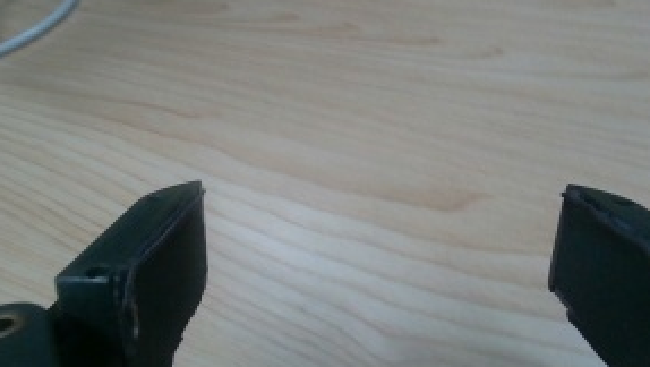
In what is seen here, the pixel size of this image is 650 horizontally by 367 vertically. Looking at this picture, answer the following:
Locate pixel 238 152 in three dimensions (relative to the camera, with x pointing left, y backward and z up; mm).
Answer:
(37, -216, 13)

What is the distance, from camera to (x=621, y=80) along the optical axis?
222 mm

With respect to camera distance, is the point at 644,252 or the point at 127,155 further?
the point at 127,155

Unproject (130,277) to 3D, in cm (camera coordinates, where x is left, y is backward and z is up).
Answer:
(2.7, -6.7, -1.3)

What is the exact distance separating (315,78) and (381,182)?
79mm

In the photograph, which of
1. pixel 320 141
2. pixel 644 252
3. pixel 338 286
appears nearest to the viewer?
pixel 644 252

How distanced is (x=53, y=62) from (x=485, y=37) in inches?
9.54

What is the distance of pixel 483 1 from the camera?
0.921 ft

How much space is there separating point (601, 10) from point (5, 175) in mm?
308

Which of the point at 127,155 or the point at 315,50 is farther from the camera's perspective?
the point at 315,50

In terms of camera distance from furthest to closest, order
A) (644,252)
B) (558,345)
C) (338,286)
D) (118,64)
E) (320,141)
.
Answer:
(118,64)
(320,141)
(338,286)
(558,345)
(644,252)

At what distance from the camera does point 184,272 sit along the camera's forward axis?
0.087 m

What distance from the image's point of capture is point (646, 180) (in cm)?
18.2

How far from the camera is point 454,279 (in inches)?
6.40

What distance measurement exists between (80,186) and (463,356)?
0.168 metres

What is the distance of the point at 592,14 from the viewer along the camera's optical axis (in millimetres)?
259

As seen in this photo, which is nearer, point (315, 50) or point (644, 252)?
point (644, 252)

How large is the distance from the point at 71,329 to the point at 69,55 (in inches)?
10.52

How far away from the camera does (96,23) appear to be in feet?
1.025

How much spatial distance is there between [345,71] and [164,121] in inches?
3.61

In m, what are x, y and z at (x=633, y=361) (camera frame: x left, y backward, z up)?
(-0.048, -0.075, -0.027)

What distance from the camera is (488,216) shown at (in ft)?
0.585

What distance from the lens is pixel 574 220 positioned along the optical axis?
0.090 metres
